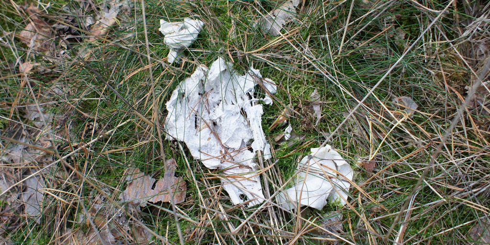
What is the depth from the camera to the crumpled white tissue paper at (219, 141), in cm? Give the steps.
Edge pixels: (230, 64), (231, 201)
True span across the view ~ 16.1 cm
Apparent span = sqrt((231 - 230)**2 + (201 - 64)**2) = 137 px
Focal length ~ 610 px
Distance from the camera = focal length * true span / apparent span = 610 * 16.1 / 137 = 71.7 cm
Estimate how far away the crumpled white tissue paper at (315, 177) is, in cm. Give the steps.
Edge pixels: (276, 195), (348, 195)
True span across the view ~ 8.2 cm
Apparent span = 348 - 276 = 72 px
Distance from the camera = focal length * true span / apparent span = 610 * 8.2 / 72 = 69.5 cm
